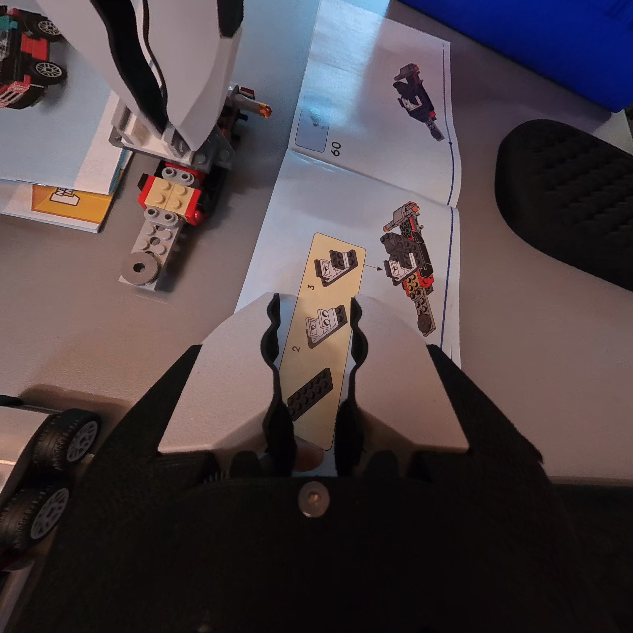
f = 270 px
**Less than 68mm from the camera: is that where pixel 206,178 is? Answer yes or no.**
no

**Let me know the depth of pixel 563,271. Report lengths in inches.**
About 7.8in from the camera.

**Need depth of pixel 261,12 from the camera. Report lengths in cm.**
20.7cm, roughly.

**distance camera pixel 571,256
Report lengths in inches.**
Roughly 7.7in from the viewpoint.

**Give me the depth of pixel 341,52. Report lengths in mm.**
214mm, roughly.

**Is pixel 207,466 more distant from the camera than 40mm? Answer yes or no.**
yes

